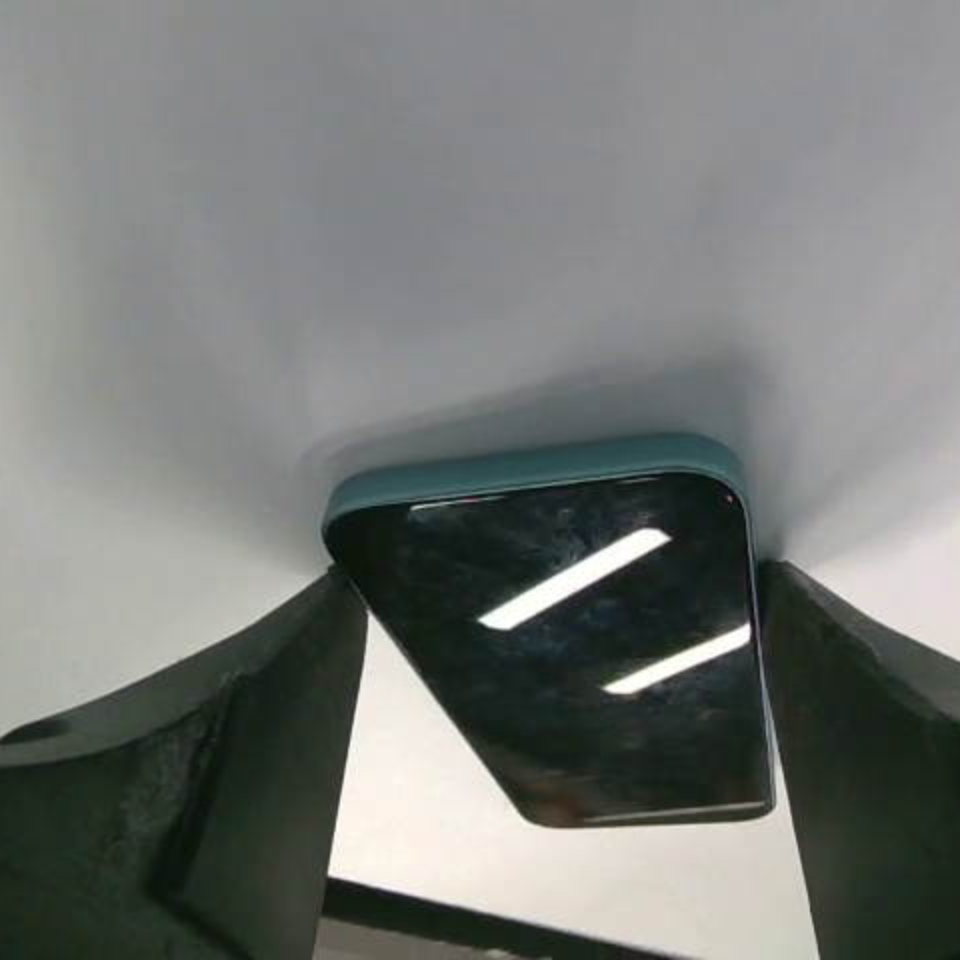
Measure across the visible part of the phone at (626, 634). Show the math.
Actual span: about 6.7 cm
Edges: (407, 657), (759, 621)
Span in pixels = sqrt((759 - 407)^2 + (657 - 621)^2) = 354 px
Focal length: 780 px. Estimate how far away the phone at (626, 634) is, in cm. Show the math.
Distance from the camera = focal length * actual span / span in pixels = 780 * 6.7 / 354 = 14.8 cm
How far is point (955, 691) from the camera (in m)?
0.084
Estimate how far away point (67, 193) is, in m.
0.090
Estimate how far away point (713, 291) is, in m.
0.102
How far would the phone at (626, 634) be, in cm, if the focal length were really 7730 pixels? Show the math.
Distance from the camera = focal length * actual span / span in pixels = 7730 * 6.7 / 354 = 146.3 cm
